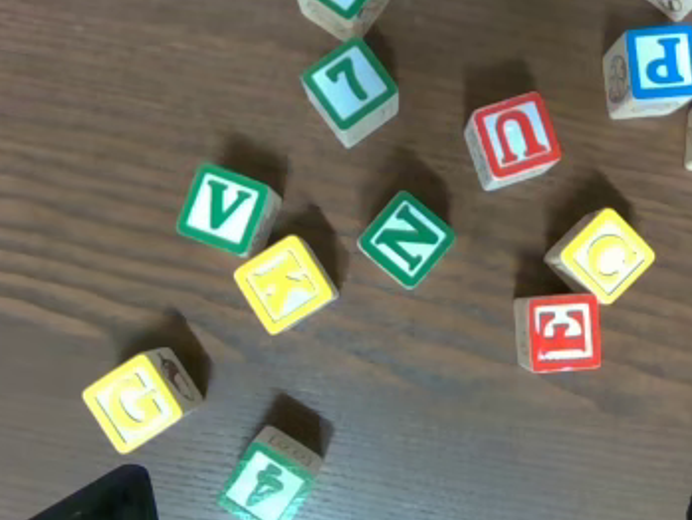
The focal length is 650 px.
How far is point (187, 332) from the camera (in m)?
0.286
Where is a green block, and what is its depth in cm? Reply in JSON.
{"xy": [407, 239], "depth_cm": 26.1}
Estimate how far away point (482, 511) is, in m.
0.289
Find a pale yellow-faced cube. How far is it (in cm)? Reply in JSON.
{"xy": [601, 257], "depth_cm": 26.4}
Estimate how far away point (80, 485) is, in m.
0.282
